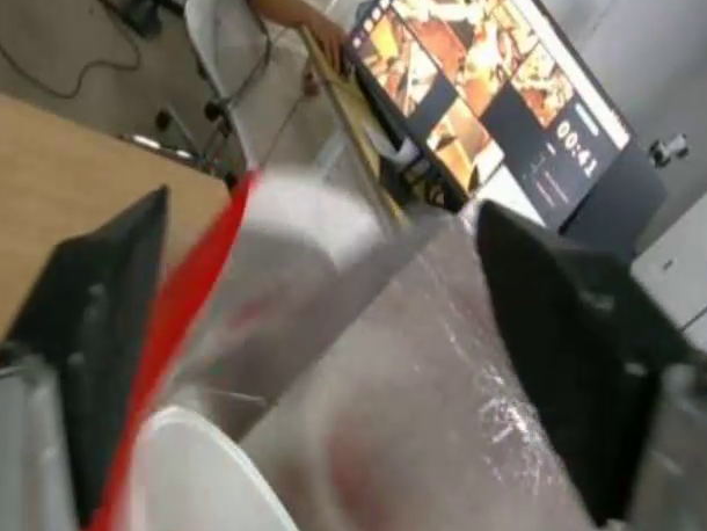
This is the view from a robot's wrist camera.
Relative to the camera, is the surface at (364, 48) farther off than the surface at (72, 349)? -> yes
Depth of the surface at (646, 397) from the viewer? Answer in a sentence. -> The surface at (646, 397) has a depth from the camera of 0.10 m.
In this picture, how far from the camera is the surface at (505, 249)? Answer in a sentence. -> Along the camera's viewing axis, the surface at (505, 249) is 0.14 m out.
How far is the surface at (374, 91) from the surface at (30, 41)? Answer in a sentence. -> The surface at (30, 41) lies at a distance from the surface at (374, 91) of about 1.56 m.
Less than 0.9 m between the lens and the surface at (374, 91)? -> no
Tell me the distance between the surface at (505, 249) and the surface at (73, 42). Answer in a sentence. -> The estimated distance from the surface at (73, 42) to the surface at (505, 249) is 2.67 m.
